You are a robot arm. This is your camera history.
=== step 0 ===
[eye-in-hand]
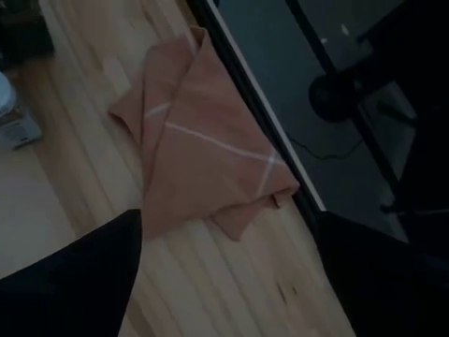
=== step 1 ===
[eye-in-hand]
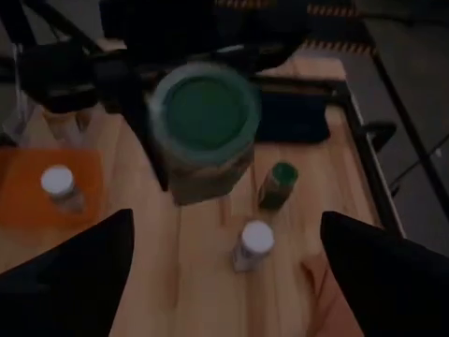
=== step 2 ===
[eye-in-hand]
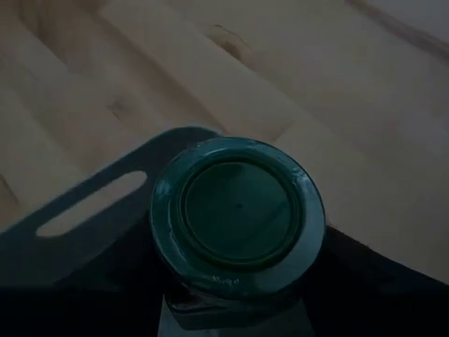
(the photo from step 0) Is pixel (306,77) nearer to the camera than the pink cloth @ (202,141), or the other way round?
the pink cloth @ (202,141)
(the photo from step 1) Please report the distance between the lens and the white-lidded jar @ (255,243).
about 0.4m
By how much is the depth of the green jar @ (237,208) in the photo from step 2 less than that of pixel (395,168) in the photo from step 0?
1.5m
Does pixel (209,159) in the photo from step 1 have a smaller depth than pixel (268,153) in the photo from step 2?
no
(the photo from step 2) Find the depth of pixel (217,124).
about 0.2m
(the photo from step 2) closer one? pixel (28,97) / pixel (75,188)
pixel (75,188)
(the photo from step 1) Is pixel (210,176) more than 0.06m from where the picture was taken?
yes
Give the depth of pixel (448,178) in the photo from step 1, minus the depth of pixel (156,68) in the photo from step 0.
1.5m
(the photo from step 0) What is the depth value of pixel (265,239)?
about 0.4m
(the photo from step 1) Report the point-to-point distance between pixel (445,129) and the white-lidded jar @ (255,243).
about 2.3m
